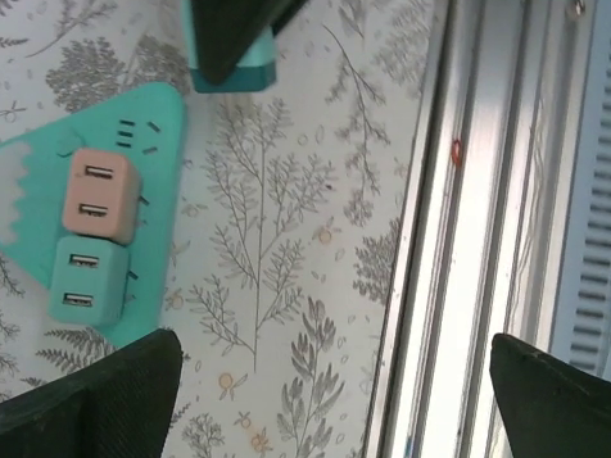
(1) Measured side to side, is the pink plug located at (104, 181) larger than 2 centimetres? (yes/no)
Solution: Yes.
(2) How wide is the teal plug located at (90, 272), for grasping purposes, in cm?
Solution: Somewhere near 3.7 centimetres.
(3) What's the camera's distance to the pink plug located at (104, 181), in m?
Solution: I'd say 0.233 metres.
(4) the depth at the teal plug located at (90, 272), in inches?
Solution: Depth: 9.0 inches.
